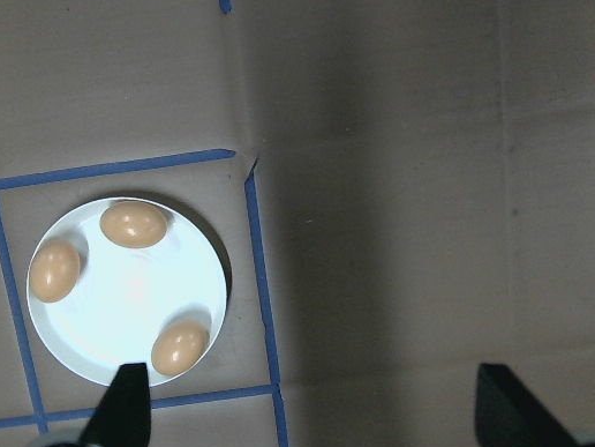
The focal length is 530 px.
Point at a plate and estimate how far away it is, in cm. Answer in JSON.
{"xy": [122, 300], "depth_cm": 50.6}
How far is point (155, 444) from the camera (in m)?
0.538
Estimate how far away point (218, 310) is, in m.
0.504
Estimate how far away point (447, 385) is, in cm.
52.5
